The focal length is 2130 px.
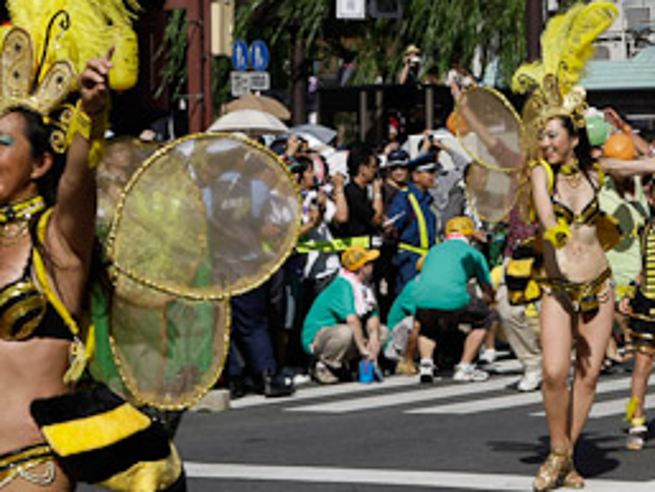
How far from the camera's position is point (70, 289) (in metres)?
5.62

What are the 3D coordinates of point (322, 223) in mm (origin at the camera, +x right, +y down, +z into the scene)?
(-49, -215, 20039)

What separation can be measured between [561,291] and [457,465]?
5.28ft

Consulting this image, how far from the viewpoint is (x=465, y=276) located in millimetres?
19265

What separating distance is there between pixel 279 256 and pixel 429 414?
10.4 meters

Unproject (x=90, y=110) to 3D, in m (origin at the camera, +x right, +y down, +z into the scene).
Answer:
(-0.62, -0.35, 5.55)

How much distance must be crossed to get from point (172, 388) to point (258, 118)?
19.3 meters

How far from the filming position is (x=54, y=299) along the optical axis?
5.60m

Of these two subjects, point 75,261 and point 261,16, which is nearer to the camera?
point 75,261

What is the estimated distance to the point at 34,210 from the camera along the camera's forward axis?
5611mm

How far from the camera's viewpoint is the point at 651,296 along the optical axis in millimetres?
13728

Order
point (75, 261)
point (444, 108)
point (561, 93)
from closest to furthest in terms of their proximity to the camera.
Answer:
point (75, 261) → point (561, 93) → point (444, 108)

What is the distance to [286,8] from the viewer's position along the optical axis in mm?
36950

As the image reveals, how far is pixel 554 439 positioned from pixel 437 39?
2775 centimetres

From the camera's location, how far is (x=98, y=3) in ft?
19.1

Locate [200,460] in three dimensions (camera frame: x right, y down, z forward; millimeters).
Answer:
(-800, 1345, 13326)

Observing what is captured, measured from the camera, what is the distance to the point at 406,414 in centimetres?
1595

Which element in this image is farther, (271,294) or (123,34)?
(271,294)

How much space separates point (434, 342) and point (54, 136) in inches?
546

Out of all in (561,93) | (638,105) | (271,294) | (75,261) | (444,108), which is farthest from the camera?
(638,105)

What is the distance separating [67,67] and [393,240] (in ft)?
49.9

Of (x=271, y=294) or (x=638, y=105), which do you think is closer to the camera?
(x=271, y=294)

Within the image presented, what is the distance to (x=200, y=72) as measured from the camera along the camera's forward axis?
2919 centimetres
